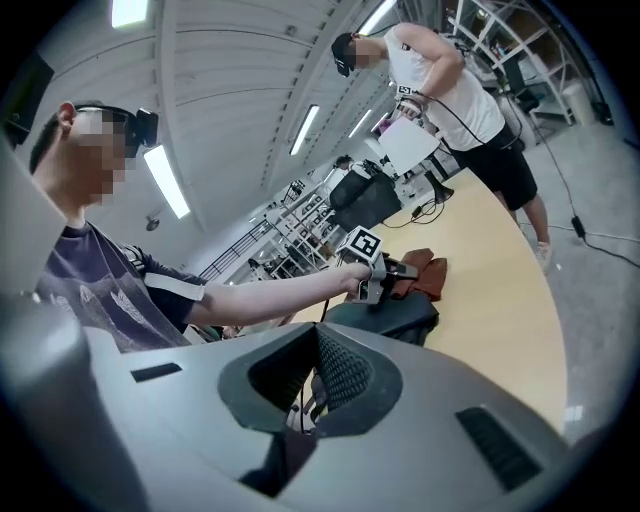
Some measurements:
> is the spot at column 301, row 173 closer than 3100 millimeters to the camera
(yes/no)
no
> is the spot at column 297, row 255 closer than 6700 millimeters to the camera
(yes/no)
yes
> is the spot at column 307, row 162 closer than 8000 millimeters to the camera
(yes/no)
yes
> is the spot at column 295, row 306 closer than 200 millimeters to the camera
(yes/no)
no
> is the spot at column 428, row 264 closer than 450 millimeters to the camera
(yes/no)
yes
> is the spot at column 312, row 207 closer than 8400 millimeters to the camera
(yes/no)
yes
